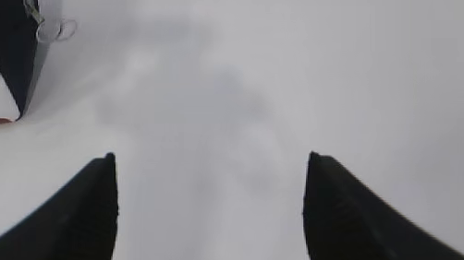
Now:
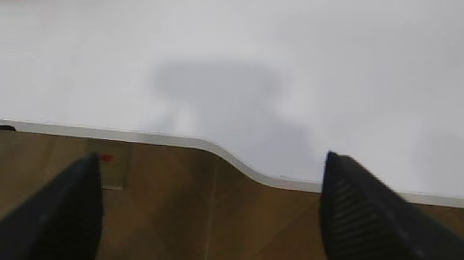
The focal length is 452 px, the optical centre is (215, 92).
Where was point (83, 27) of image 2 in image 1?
[34, 169]
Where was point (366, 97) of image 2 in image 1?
[272, 254]
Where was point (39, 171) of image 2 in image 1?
out of view
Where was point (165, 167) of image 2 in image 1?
hidden
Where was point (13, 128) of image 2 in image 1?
out of view
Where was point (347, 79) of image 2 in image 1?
[258, 236]
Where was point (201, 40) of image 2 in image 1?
[139, 188]
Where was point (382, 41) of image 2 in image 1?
[290, 198]
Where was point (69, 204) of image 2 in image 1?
on the gripper
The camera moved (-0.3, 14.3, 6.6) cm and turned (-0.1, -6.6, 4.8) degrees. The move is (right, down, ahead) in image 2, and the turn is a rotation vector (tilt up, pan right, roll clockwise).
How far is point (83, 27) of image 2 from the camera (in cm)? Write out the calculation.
In image 1: (34, 169)
Lens distortion: small
With the camera's turn undone = (34, 169) rotated by (0.1, 6.6, -4.8) degrees = (99, 178)
Parallax in y = 178 − 27 = 151 px
Pixels from centre = 178 − 92 = 86 px
Depth = (focal length × move down − pixels from centre × move ahead) / parallax = (452 × 14.3 − 86 × 6.6) / 151 = (6463.6 − 567.6) / 151 = 5896 / 151 = 39.0 cm
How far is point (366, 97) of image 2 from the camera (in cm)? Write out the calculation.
In image 1: (272, 254)
Lens distortion: small
With the camera's turn undone = (272, 254) rotated by (0.1, 6.6, -4.8) degrees = (340, 249)
Parallax in y = 249 − 97 = 152 px
Pixels from centre = 249 − 92 = 157 px
Depth = (focal length × move down − pixels from centre × move ahead) / parallax = (452 × 14.3 − 157 × 6.6) / 152 = (6463.6 − 1036.2) / 152 = 5427.4 / 152 = 35.7 cm
